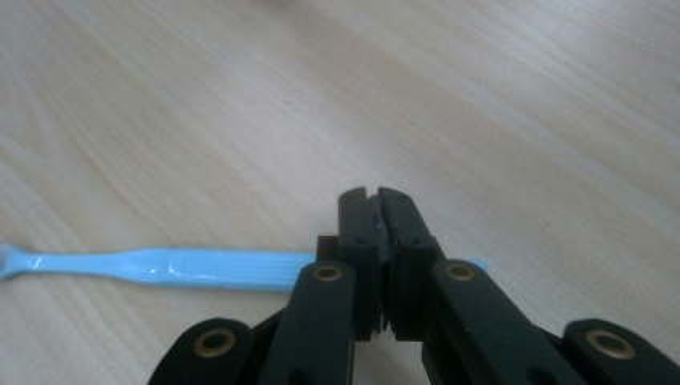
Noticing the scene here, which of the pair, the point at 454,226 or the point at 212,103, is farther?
the point at 212,103

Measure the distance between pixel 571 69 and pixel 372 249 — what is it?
13.6 centimetres

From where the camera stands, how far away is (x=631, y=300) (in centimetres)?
11.5

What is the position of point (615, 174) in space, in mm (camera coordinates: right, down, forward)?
(105, -7, 131)

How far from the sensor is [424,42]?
157mm

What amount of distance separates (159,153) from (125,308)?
2.35 inches

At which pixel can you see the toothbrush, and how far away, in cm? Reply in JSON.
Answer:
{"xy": [162, 267], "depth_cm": 11.9}

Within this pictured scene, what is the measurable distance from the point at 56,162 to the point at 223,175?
0.228ft

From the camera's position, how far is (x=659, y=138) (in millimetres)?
136

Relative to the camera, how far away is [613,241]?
12.2 centimetres

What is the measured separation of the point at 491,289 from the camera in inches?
2.51

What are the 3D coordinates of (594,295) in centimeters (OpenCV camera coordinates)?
(8.5, 3.5, 11.5)

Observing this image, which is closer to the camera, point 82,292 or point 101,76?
point 82,292

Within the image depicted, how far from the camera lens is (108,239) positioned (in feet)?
0.416

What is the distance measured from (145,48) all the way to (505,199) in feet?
0.556

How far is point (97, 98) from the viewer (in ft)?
0.494

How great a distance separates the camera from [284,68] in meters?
0.154
